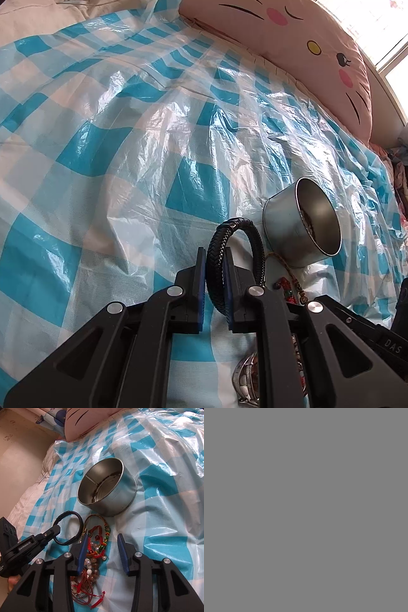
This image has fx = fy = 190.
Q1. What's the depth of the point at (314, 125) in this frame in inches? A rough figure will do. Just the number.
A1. 19

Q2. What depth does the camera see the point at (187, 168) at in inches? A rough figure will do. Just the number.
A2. 7

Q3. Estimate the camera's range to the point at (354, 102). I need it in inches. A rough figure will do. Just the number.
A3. 23

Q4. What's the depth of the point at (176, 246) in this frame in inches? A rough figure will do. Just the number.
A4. 6

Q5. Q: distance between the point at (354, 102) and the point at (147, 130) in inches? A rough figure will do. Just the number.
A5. 36

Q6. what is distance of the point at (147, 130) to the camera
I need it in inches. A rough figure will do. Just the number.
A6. 7

